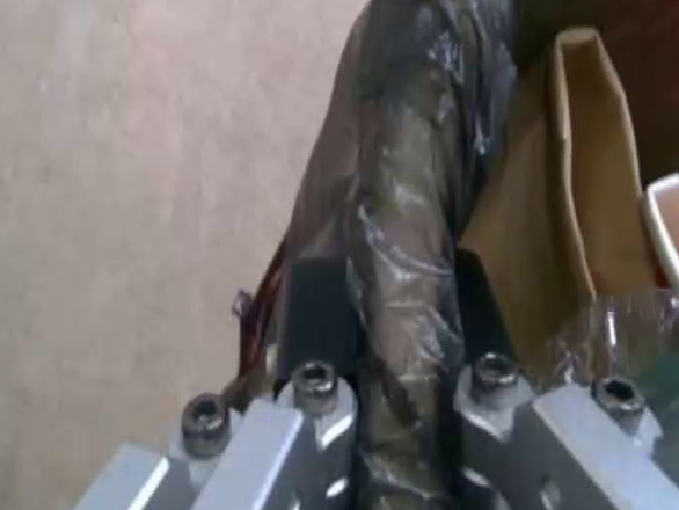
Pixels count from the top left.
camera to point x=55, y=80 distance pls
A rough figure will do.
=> About 665 mm
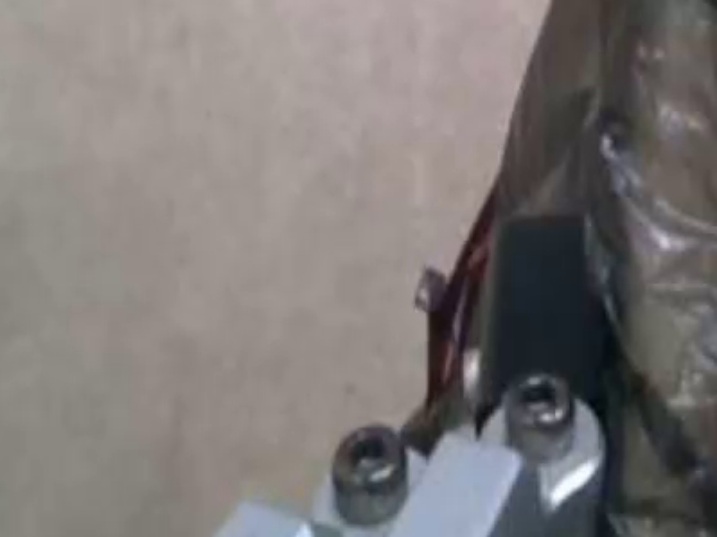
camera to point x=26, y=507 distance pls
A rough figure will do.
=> About 564 mm
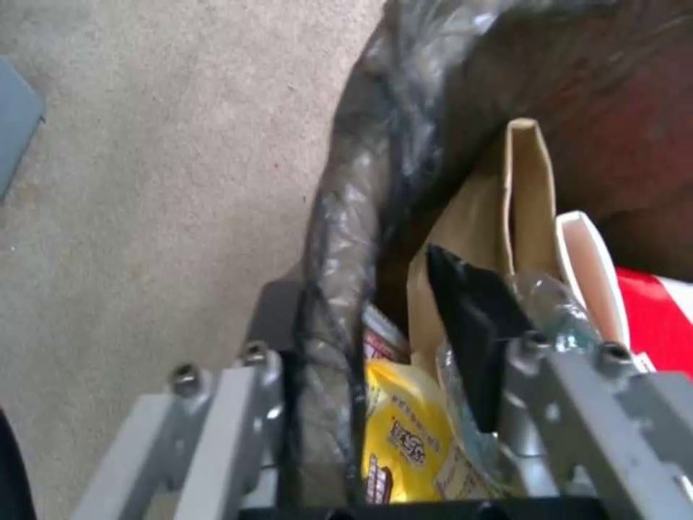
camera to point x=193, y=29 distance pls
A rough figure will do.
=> About 359 mm
